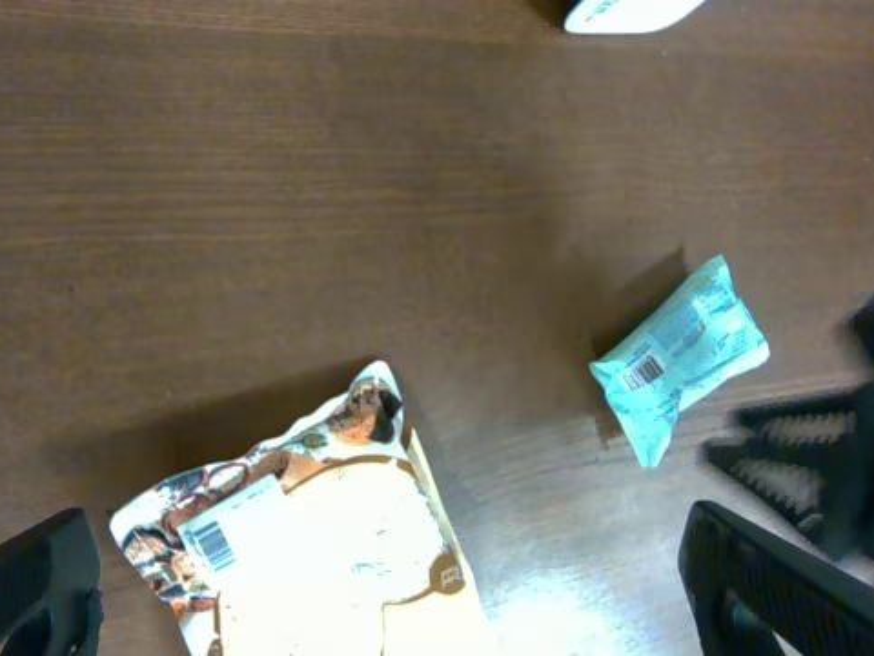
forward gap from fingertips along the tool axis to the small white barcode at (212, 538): 0.130 m.
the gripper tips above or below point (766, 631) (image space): Above.
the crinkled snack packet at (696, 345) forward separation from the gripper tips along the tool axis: 0.263 m.
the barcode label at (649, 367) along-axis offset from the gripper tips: 0.251 m.
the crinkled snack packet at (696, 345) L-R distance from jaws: 0.193 m right.
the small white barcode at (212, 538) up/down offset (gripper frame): 0.134 m down.
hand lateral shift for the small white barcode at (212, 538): 0.084 m left.
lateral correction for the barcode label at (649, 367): Right.
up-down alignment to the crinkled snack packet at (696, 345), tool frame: 0.103 m down.
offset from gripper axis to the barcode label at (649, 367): 0.160 m right, then 0.112 m down.
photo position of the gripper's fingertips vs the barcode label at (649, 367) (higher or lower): Lower.
